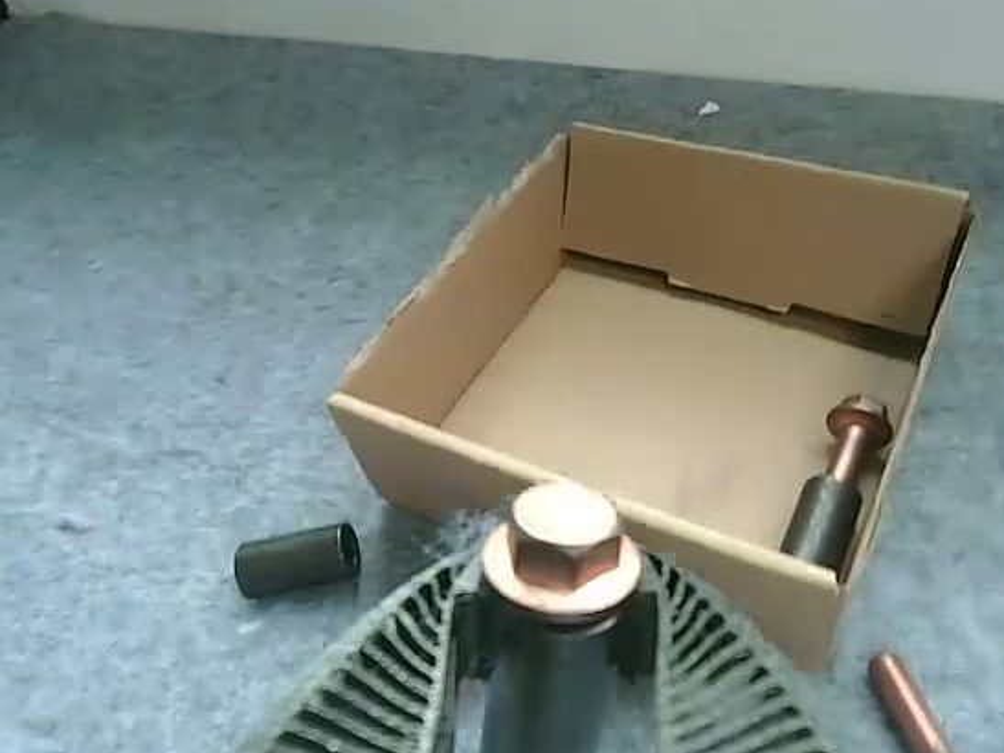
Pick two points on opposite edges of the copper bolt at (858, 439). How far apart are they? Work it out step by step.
Physical span ≈ 2.4 cm
Opposite edges: (858, 395), (858, 472)
Apparent span = 472 − 395 = 77 px
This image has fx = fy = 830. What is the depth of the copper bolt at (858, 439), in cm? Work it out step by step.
Distance from the camera = focal length × physical span / apparent span = 830 × 2.4 / 77 = 25.9 cm
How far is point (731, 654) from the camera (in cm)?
9.9
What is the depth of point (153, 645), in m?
0.26
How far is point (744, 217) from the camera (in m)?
0.30
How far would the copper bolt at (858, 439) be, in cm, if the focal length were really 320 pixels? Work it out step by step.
Distance from the camera = focal length × physical span / apparent span = 320 × 2.4 / 77 = 10.0 cm
